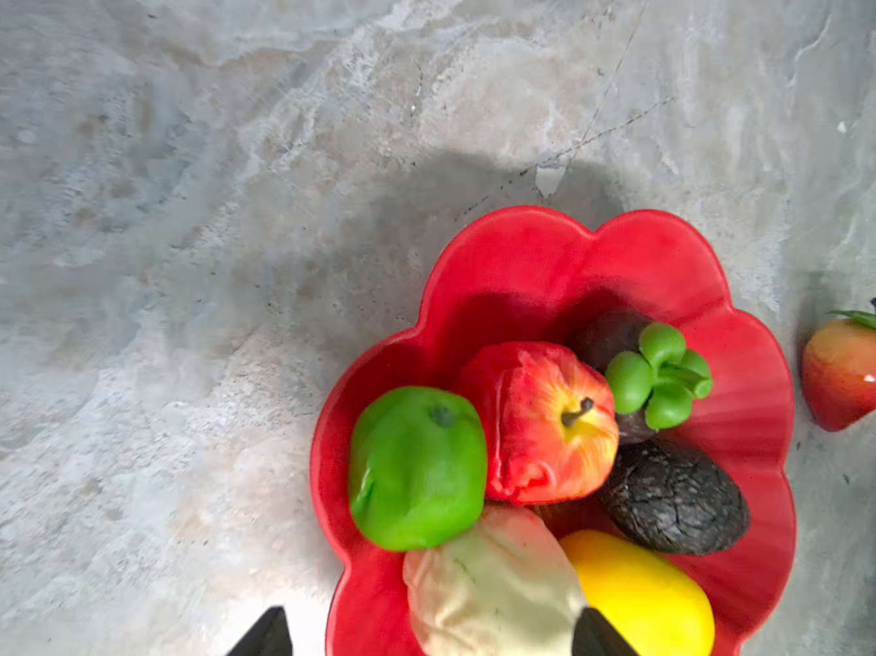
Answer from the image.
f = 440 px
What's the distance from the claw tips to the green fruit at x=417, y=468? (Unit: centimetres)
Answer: 5.1 cm.
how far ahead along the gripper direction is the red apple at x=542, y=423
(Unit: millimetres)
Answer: 75 mm.
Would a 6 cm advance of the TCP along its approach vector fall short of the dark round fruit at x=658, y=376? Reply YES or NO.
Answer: YES.
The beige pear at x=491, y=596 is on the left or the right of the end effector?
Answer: Right.
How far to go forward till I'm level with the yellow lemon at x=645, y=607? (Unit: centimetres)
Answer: 6.6 cm.
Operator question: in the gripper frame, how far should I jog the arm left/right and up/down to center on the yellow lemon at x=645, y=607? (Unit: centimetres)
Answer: 9.5 cm to the right; 8.2 cm down.
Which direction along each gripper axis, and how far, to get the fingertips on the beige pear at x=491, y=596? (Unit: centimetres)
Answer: 2.2 cm to the right; 4.5 cm down; 4.3 cm forward.
